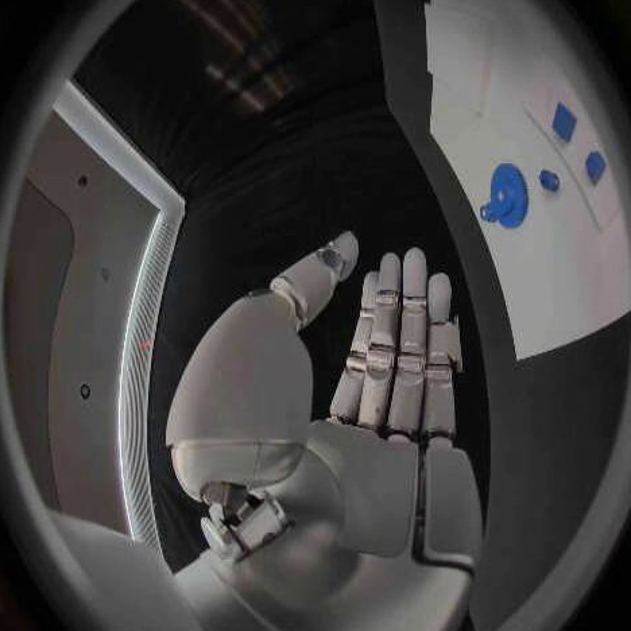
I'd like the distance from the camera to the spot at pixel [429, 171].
Its depth is about 34.3 centimeters.
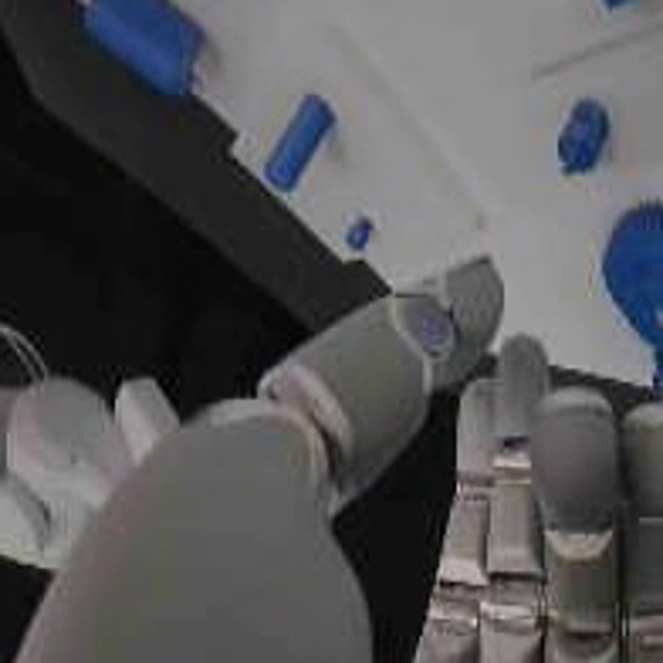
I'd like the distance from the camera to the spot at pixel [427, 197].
Its depth is about 22.6 centimeters.
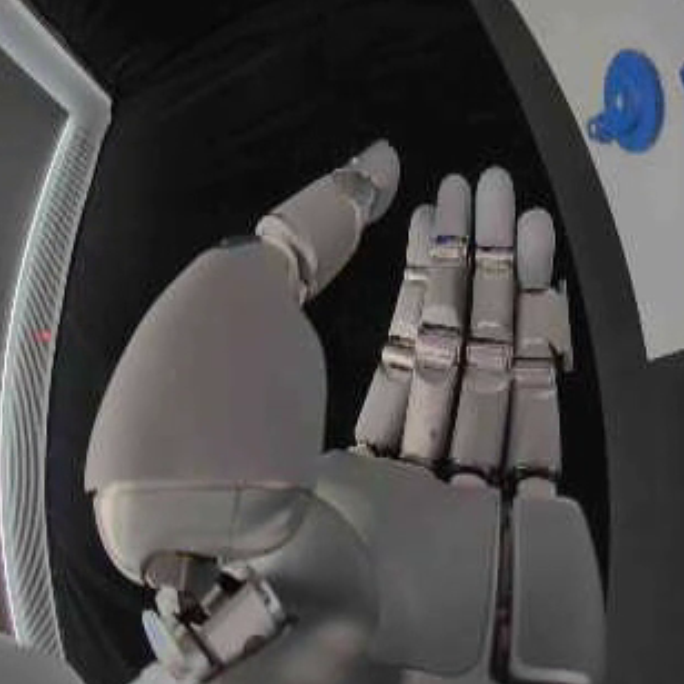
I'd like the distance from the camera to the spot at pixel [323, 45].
Its depth is about 69.9 centimeters.
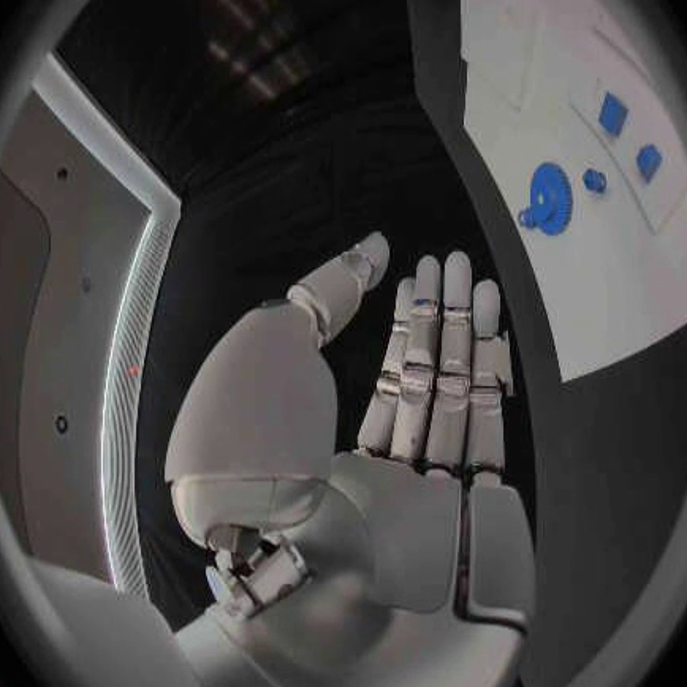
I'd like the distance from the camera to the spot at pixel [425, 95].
Its depth is about 41.0 centimeters.
